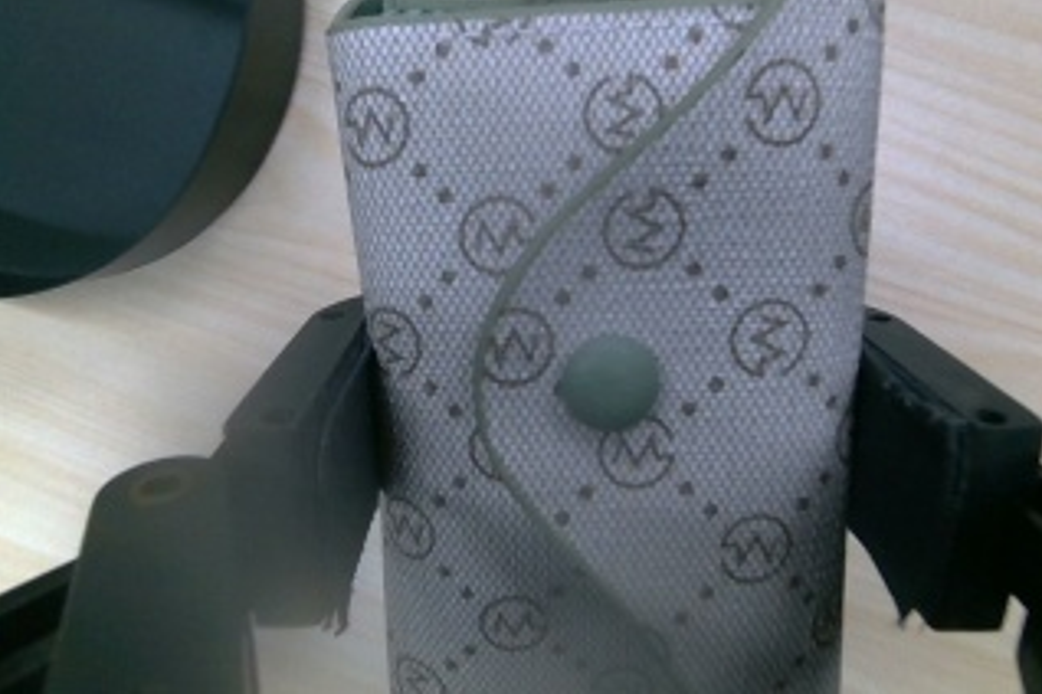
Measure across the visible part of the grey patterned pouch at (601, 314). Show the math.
Physical size ≈ 5.3 cm
Opposite edges: (368, 314), (860, 314)
Size in pixels = 860 - 368 = 492 px
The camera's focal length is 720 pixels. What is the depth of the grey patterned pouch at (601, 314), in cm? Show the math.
Depth = focal length * physical size / size in pixels = 720 * 5.3 / 492 = 7.8 cm
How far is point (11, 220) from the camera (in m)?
0.195
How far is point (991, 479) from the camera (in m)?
0.067
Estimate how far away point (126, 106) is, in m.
0.188
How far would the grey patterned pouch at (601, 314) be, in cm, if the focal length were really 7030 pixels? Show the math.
Depth = focal length * physical size / size in pixels = 7030 * 5.3 / 492 = 75.7 cm
